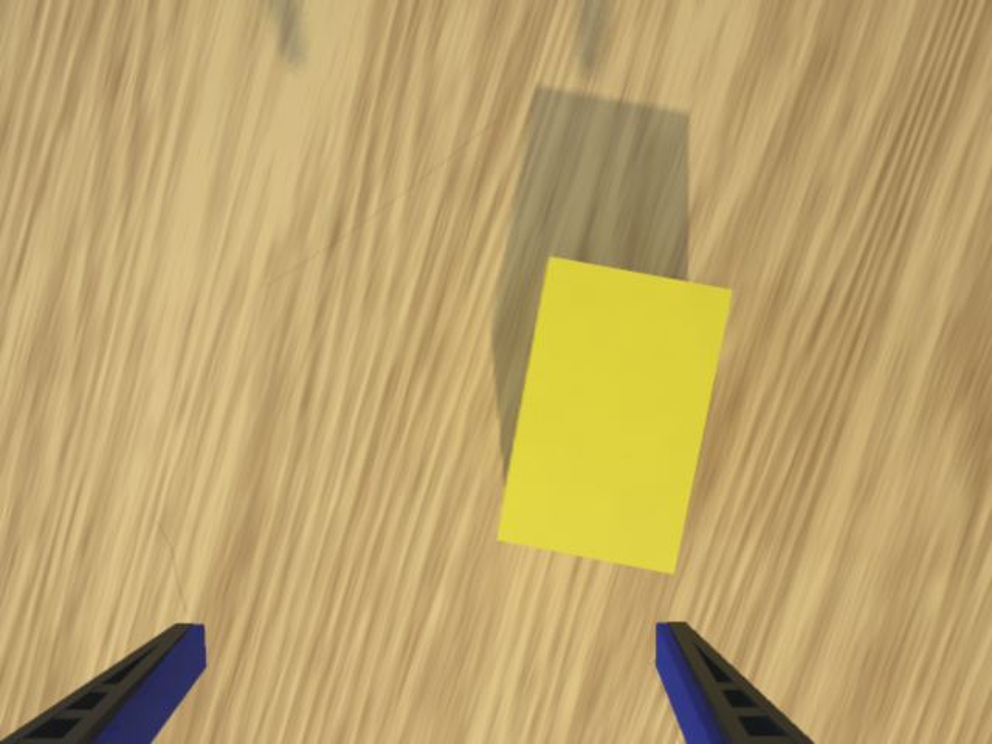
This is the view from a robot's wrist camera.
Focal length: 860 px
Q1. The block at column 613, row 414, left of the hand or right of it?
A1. right

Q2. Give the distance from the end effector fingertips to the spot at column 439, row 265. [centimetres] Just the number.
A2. 15.2

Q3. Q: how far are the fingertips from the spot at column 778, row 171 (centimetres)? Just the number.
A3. 18.9

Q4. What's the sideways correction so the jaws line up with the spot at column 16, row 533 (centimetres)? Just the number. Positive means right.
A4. -14.5

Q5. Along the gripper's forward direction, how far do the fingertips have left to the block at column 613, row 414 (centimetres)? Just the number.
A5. 7.7

